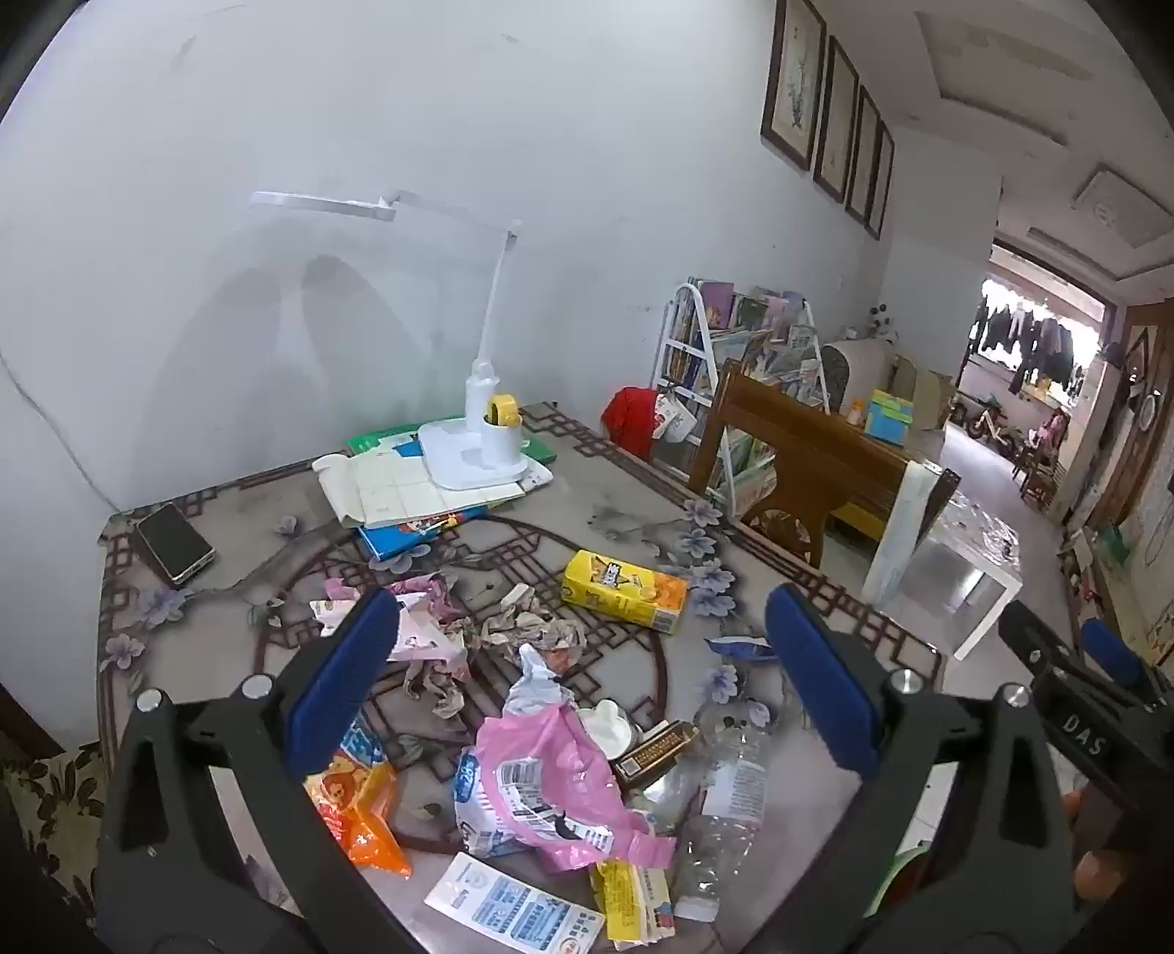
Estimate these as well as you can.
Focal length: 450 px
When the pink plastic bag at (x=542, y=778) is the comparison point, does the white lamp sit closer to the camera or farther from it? farther
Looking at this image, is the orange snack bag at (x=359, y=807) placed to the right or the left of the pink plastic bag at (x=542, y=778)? left
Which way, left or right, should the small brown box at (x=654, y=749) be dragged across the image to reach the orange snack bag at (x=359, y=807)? left
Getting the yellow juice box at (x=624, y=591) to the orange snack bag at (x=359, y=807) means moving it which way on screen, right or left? left
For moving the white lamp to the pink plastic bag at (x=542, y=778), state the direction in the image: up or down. down
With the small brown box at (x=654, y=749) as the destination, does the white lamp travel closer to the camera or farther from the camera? closer
